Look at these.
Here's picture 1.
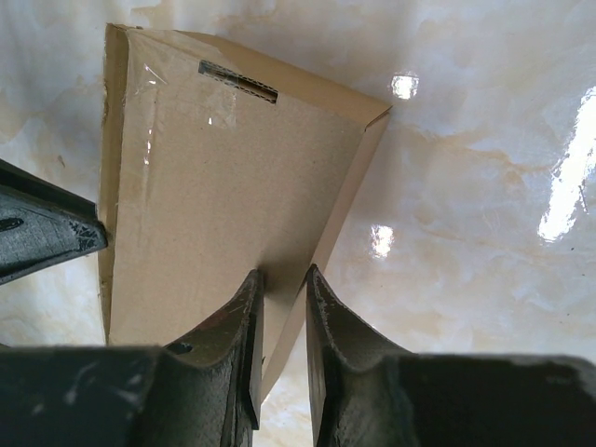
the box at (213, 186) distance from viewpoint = 13.7cm
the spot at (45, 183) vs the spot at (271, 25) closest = the spot at (271, 25)
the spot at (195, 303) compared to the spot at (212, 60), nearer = the spot at (212, 60)
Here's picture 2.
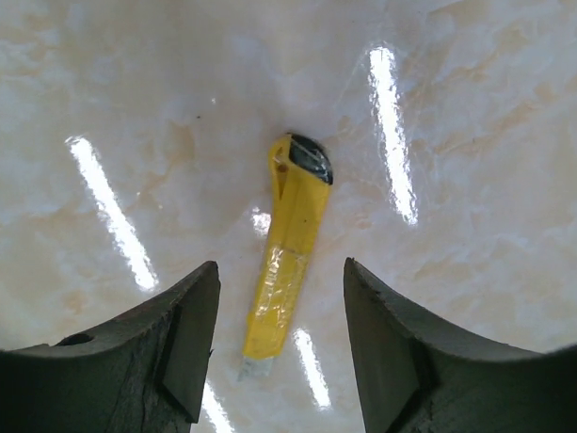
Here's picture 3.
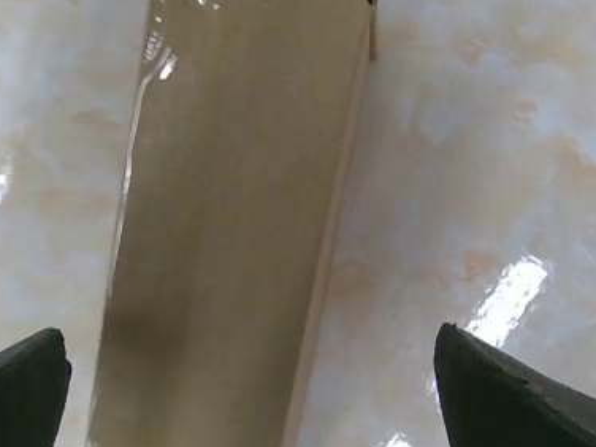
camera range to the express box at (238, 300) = 14.5cm
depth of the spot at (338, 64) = 13.8cm
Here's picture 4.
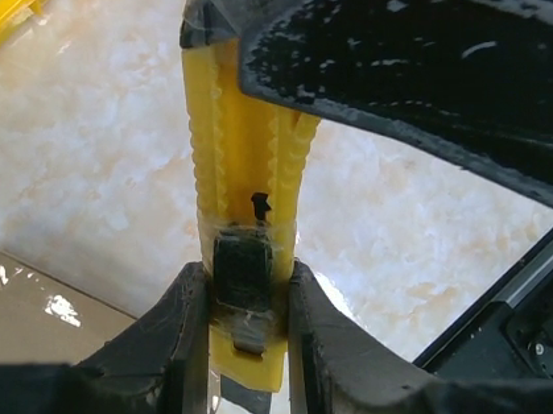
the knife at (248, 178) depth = 10.4cm
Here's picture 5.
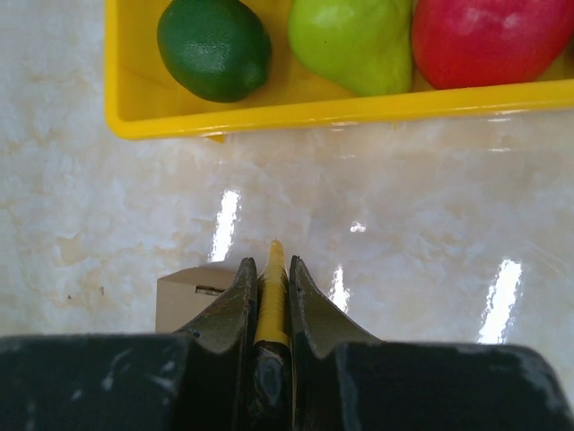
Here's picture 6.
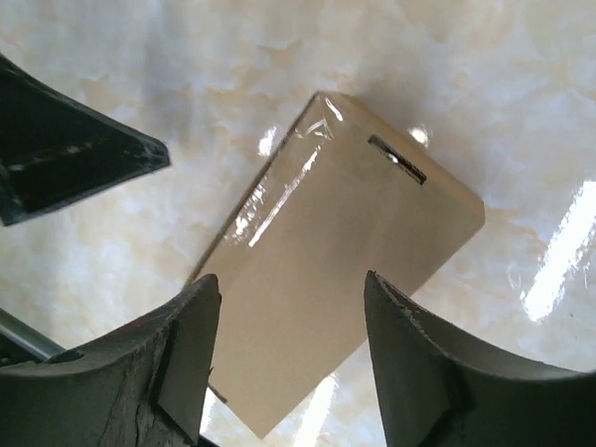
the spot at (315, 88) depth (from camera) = 22.4cm
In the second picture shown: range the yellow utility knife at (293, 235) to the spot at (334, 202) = 2.7cm
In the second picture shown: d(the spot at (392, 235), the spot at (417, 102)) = 6.9cm
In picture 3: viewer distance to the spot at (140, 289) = 14.7cm
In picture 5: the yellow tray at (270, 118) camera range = 19.7cm
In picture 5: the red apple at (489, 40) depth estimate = 16.3cm
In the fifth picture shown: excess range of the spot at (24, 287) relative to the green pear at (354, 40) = 15.6cm
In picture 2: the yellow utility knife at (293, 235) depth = 18.2cm
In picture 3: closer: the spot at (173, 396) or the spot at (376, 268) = the spot at (173, 396)
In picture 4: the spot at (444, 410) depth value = 3.8cm
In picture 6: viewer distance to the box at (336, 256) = 18.7cm
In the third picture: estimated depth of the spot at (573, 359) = 23.6cm
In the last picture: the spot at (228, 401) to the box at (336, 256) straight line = 11.8cm
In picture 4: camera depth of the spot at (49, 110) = 37.9cm
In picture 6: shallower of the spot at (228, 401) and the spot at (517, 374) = the spot at (517, 374)
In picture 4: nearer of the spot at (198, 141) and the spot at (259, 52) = the spot at (259, 52)
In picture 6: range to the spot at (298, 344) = 20.6cm
